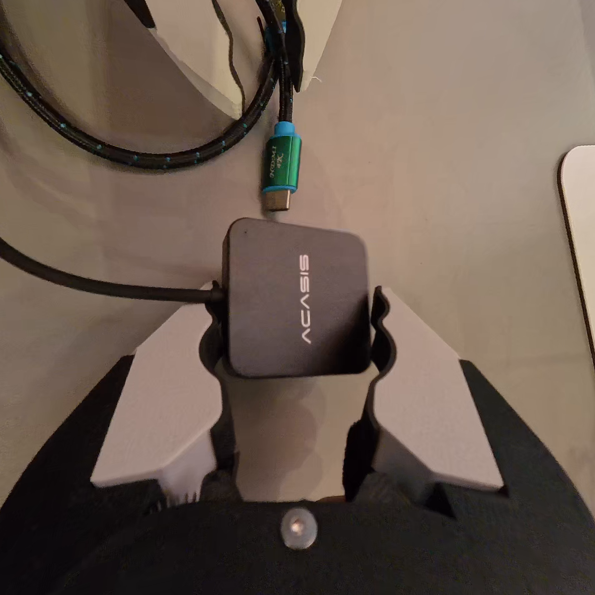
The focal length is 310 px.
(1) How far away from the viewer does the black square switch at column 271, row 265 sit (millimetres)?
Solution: 113 mm or so.
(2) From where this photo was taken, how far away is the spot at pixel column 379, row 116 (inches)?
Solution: Maybe 7.7 in.
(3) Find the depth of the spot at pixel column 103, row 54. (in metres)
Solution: It's 0.150 m away.
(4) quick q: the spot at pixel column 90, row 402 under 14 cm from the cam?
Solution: Yes.
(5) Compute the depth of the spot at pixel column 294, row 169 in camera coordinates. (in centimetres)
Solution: I'd say 15.6 cm.
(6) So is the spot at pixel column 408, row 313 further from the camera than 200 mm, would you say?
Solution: No.
